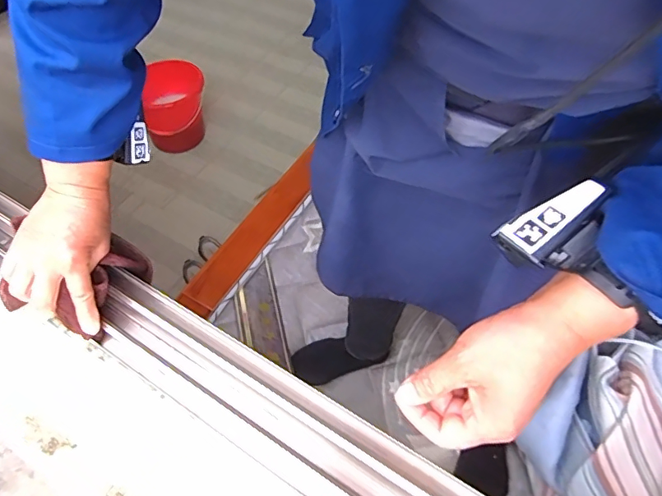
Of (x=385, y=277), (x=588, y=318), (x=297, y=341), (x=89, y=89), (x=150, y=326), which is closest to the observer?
(x=588, y=318)

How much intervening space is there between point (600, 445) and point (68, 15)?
2.455ft

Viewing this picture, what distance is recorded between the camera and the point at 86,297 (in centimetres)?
40.3

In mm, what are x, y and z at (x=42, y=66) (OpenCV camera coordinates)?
(-211, -133, 322)

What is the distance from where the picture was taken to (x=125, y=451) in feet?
1.218

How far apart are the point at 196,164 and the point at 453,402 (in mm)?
1737

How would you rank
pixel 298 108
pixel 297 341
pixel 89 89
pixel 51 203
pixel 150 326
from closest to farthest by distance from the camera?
pixel 89 89
pixel 51 203
pixel 150 326
pixel 297 341
pixel 298 108

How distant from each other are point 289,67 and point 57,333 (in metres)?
2.042

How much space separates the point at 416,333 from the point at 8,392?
79.0cm

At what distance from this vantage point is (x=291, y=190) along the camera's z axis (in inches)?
47.66

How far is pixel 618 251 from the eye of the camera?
30.2 centimetres

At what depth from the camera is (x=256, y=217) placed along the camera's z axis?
116.3 cm

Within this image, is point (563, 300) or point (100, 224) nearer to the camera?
point (563, 300)

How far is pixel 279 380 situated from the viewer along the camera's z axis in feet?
1.635

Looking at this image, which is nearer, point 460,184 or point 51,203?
point 51,203

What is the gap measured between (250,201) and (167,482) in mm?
1613

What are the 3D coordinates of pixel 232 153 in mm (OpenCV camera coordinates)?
(-431, -406, 2017)

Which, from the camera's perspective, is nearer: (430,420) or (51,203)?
(430,420)

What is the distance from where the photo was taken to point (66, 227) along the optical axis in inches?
14.95

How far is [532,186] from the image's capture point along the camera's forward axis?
1.425 ft

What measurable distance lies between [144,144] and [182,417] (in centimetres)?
25.1

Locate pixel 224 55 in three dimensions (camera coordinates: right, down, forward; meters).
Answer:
(-0.480, -0.858, 2.081)

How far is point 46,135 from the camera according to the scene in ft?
1.153
